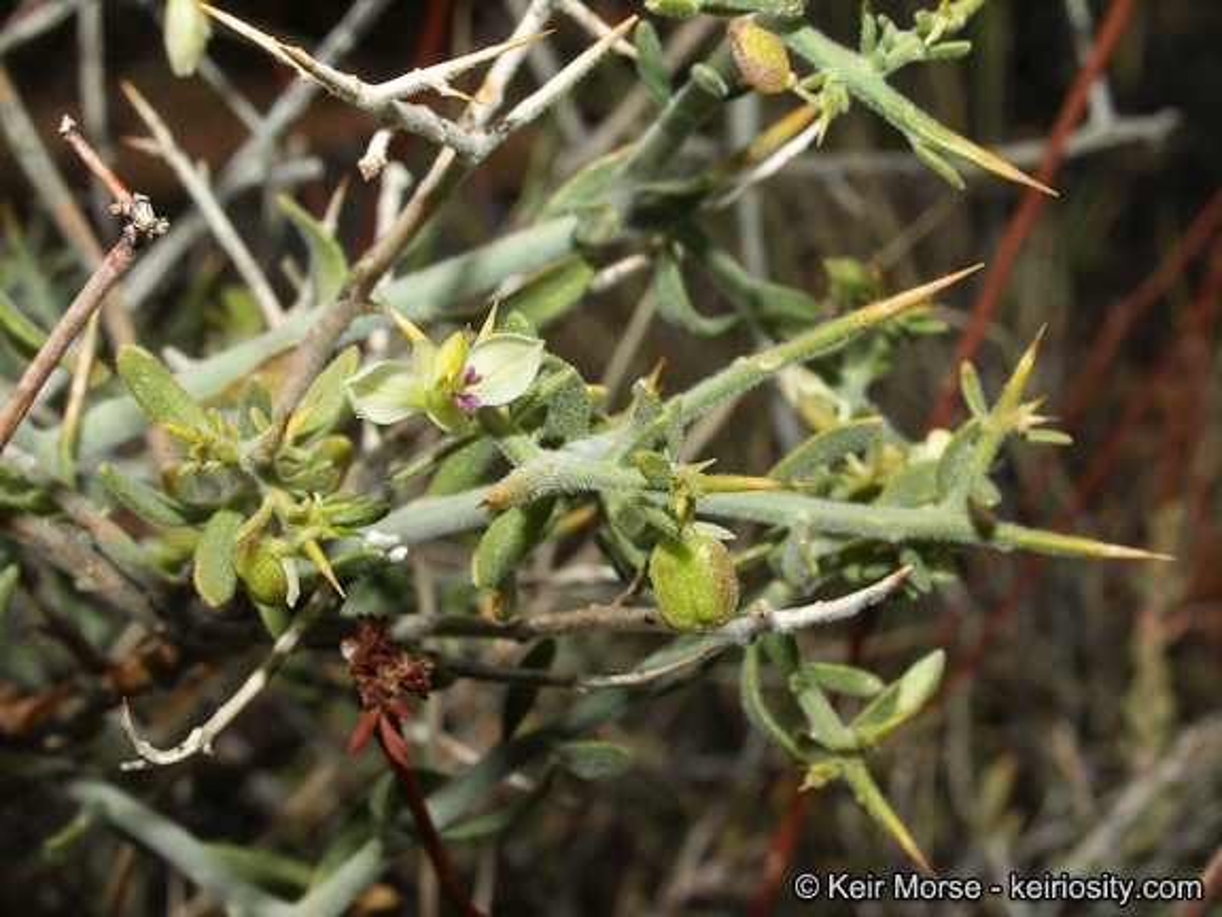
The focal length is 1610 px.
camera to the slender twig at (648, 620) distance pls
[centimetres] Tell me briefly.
About 7.6 cm.
